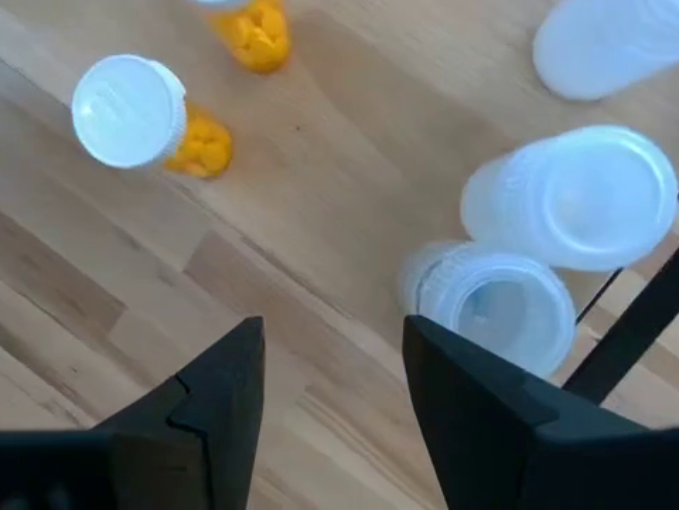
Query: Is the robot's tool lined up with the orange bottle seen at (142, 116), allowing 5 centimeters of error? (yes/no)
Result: no
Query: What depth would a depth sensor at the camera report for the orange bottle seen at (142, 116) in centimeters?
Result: It's 10.7 centimeters away.
